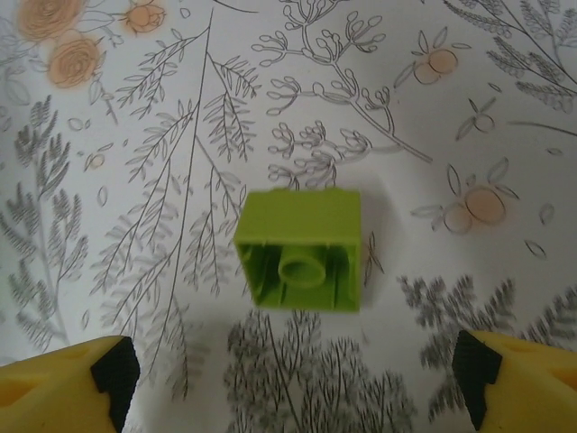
What distance separates the loose lime green brick at pixel column 304, row 248 from the camera, in centimeters?
9.1
What's the distance to the spot at pixel column 117, row 187 from the camera position, in centimeters?
14.0
Say how far the spot at pixel column 226, row 410 is from the loose lime green brick at pixel column 304, row 248. In centimeters, please.
6.1
If you measured straight from the spot at pixel column 489, row 29 to the spot at pixel column 235, row 40 with a ruler, what would you get, in centimeters?
10.1
